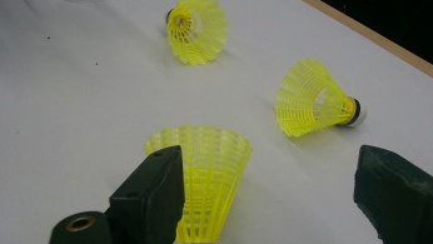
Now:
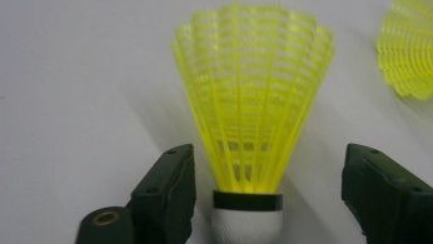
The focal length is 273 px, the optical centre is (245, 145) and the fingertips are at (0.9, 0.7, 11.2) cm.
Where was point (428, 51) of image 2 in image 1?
[308, 112]
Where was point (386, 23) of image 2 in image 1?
[279, 94]
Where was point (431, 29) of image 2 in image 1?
[307, 99]
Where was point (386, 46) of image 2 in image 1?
[281, 109]
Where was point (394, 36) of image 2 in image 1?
[286, 103]
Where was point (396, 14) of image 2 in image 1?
[284, 89]
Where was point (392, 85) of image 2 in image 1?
[285, 131]
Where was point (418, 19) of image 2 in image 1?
[298, 93]
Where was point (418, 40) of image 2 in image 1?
[301, 105]
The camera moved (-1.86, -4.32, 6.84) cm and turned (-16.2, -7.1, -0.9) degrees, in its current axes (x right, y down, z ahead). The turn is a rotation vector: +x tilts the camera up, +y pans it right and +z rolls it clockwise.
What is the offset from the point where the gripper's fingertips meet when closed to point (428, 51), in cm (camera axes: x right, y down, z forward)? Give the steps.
In image 1: (308, 112)
Lens distortion: small
Without the rotation = (308, 112) rotated by (16.2, 7.1, 0.9) degrees = (353, 27)
Shift in x = 353 - 428 = -75 px
Pixels from centre = 353 - 245 = 108 px
Depth = (focal length × move right - pixels from centre × move ahead) / shift = (273 × (-1.86) - 108 × 6.84) / (-75) = (-507.78 - 738.72) / (-75) = -1246.5 / (-75) = 16.6 cm
Right of the camera = (x - centre x) × depth / focal length = (428 - 245) × 16.6 / 273 = 11.1 cm
Down from the camera = (y - centre y) × depth / focal length = (51 - 145) × 16.6 / 273 = -5.7 cm
Offset = (right, down, depth) - fingertips = (11.1, -5.7, 16.6) - (0.9, 0.7, 11.2) = (10.2, -6.4, 5.4) cm
Would closing now pinch that exact spot? no
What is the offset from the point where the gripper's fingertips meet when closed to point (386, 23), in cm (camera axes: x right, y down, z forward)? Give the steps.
In image 1: (279, 94)
Lens distortion: small
Without the rotation = (279, 94) rotated by (16.2, 7.1, 0.9) degrees = (321, 5)
Shift in x = 321 - 386 = -65 px
Pixels from centre = 321 - 245 = 76 px
Depth = (focal length × move right - pixels from centre × move ahead) / shift = (273 × (-1.86) - 76 × 6.84) / (-65) = (-507.78 - 519.84) / (-65) = -1027.62 / (-65) = 15.8 cm
Right of the camera = (x - centre x) × depth / focal length = (386 - 245) × 15.8 / 273 = 8.2 cm
Down from the camera = (y - centre y) × depth / focal length = (23 - 145) × 15.8 / 273 = -7.1 cm
Offset = (right, down, depth) - fingertips = (8.2, -7.1, 15.8) - (0.9, 0.7, 11.2) = (7.3, -7.8, 4.6) cm
Would closing now pinch that exact spot? no
